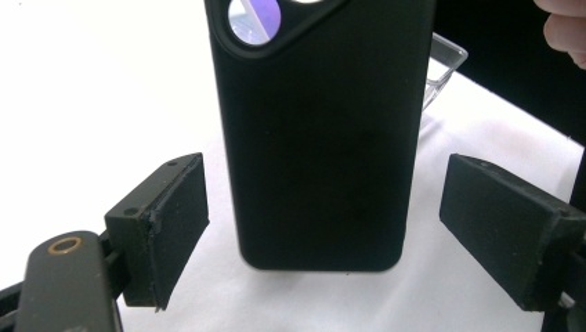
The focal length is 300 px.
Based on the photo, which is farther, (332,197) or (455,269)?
(455,269)

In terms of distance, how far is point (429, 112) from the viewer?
13.19 inches

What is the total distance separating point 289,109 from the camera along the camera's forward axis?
10.8 cm

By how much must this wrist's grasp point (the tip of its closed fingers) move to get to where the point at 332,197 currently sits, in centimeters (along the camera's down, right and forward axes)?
(1.0, 0.6, 1.0)

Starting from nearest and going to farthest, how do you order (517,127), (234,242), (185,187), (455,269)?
(185,187) < (234,242) < (455,269) < (517,127)

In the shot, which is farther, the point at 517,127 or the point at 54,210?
the point at 517,127

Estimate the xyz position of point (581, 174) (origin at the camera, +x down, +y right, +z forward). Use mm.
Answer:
(10, 314, 325)

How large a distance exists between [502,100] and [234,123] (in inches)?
16.58

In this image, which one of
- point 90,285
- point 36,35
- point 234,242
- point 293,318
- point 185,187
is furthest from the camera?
point 36,35

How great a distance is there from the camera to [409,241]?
0.217 m

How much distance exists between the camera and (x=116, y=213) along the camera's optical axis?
0.067m

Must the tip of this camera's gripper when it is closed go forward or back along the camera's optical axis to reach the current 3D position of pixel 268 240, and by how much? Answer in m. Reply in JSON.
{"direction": "forward", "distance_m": 0.019}

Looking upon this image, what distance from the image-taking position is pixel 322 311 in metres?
0.171

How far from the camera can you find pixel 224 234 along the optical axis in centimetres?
18.7

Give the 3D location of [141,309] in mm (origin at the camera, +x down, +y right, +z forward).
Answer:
(73, -77, 151)

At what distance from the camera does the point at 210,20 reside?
9.9 cm

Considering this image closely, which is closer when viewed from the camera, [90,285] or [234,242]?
[90,285]

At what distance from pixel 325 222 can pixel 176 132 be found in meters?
0.156

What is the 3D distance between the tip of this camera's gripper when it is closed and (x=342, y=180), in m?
0.012

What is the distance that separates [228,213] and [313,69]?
0.124 m

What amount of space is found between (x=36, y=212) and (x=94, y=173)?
3.6 cm

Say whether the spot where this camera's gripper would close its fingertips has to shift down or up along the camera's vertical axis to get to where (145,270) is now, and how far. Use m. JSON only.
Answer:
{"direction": "down", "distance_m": 0.022}

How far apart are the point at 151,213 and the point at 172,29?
0.313m

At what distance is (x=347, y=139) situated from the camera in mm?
112

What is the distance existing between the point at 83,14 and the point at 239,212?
0.312 meters

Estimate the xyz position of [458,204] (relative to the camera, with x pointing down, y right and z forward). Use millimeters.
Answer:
(12, 55, 99)

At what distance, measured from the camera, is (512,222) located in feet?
0.254
